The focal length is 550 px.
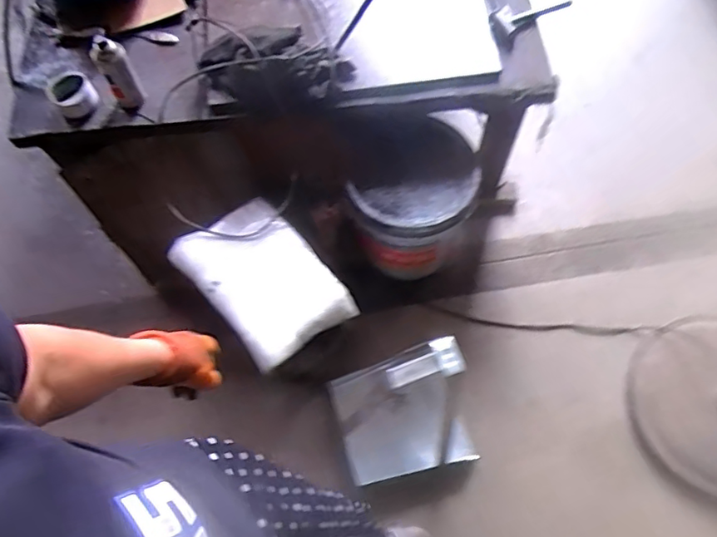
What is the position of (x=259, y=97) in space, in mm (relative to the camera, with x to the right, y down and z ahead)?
(-199, -342, 1104)

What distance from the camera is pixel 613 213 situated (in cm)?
152.3

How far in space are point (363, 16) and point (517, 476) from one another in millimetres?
1099

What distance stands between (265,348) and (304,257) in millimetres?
199

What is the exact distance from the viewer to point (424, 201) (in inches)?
46.61

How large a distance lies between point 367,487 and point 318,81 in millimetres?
866

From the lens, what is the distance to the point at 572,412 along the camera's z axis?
1326mm

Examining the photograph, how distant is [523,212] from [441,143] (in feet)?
1.139

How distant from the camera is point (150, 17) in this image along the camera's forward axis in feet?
3.827

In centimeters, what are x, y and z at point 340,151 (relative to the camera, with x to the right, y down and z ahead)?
(-4.0, -26.1, 123.7)

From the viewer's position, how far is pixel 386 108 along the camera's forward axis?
46.56 inches

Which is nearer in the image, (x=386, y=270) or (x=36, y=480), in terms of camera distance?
(x=36, y=480)

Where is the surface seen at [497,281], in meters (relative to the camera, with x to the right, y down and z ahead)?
(0.362, 0.034, 1.436)

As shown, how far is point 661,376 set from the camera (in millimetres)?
1302

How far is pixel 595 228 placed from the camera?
58.85 inches

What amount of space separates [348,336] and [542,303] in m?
0.510

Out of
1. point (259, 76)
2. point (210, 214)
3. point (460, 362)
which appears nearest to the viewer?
point (460, 362)

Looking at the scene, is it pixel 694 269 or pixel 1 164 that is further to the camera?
pixel 1 164

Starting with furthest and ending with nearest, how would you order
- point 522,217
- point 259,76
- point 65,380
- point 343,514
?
point 522,217 → point 259,76 → point 343,514 → point 65,380

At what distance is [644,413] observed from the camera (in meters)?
1.295

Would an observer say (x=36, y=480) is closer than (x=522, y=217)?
Yes

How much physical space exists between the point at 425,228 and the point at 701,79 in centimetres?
126.6

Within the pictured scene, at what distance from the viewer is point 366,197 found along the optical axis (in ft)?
3.866
